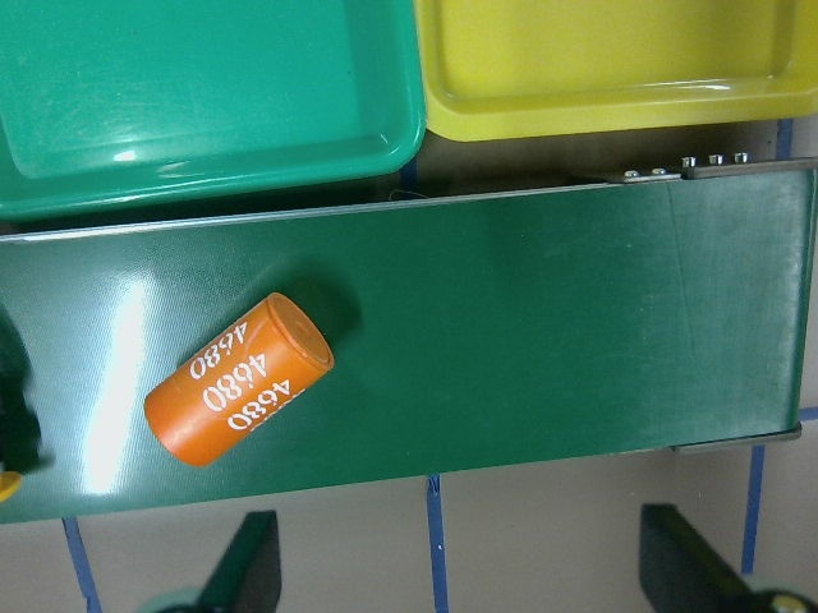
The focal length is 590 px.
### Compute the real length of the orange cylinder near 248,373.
It's 8.9 centimeters long.

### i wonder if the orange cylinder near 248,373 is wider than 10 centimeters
No.

